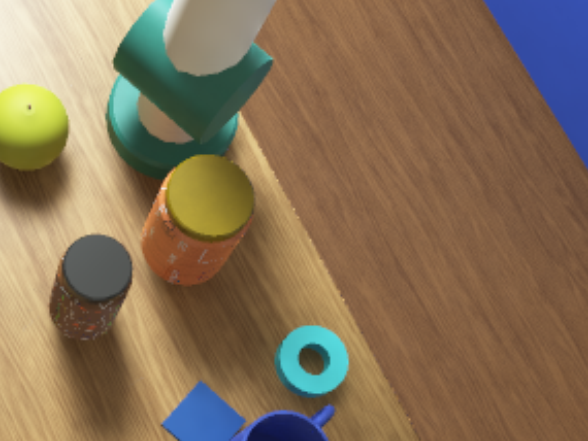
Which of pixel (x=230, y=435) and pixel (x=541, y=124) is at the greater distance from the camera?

Pixel (x=541, y=124).

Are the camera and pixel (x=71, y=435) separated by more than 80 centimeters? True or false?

True.

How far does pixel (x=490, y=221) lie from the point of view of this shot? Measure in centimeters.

About 229.6 centimeters.

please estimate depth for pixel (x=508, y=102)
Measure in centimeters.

About 240.4 centimeters.

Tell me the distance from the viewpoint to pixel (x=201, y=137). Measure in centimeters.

About 105.7 centimeters.

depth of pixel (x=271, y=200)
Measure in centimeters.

About 119.4 centimeters.

